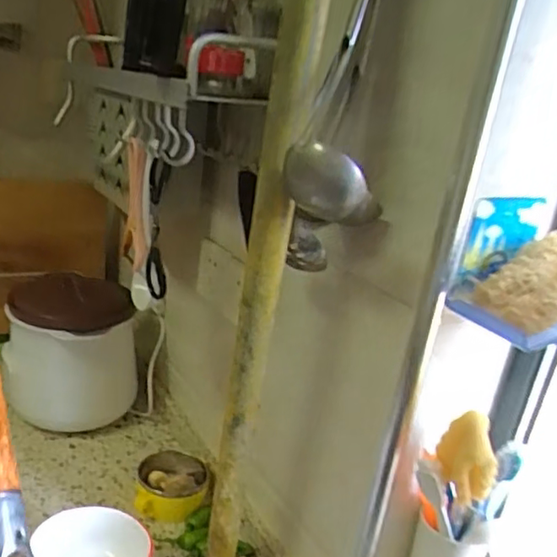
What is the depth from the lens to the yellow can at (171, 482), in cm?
82.1
